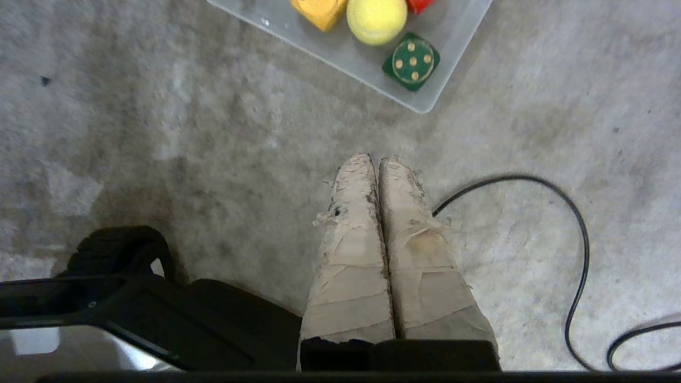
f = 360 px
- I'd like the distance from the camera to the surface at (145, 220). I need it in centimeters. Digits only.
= 51.7
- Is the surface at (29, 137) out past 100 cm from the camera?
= no
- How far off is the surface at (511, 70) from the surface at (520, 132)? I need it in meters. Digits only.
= 0.076
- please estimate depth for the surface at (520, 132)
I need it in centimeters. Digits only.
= 44.8
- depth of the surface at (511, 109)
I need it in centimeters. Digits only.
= 44.1
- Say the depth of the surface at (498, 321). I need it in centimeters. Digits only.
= 52.7
